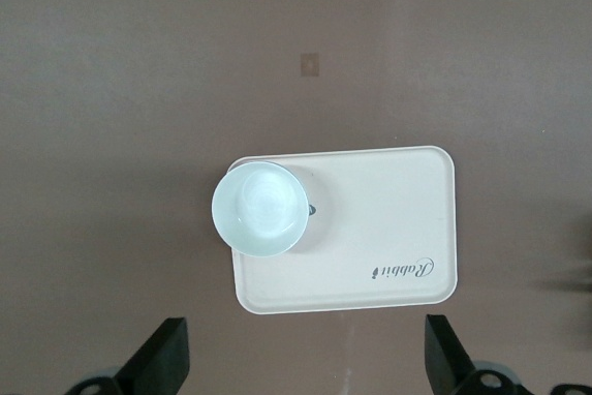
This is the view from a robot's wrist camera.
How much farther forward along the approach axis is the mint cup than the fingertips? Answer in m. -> 0.365 meters along the approach axis.
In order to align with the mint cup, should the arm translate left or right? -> Left, that's it.
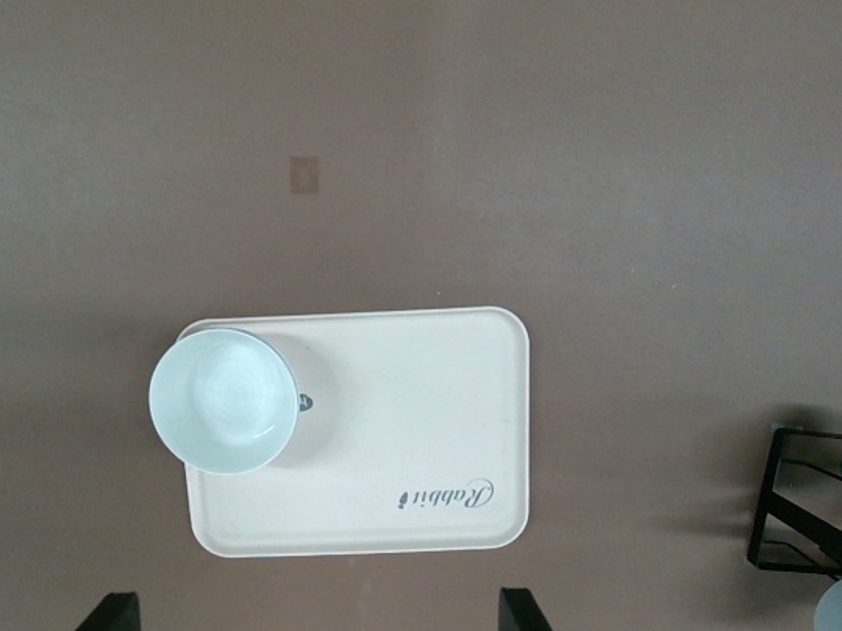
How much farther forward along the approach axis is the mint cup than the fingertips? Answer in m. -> 0.358 meters along the approach axis.
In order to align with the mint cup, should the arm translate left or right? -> Left, that's it.
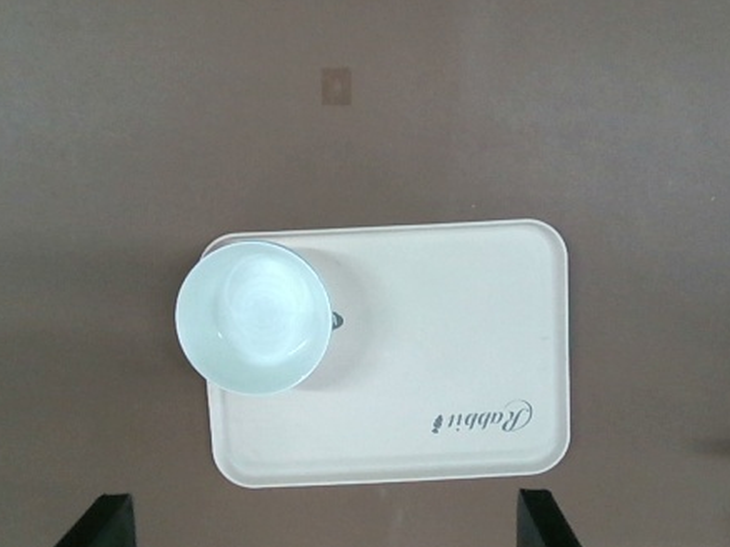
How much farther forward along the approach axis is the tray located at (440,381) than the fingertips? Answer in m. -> 0.381 meters along the approach axis.
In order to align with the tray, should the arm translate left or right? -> Right, that's it.
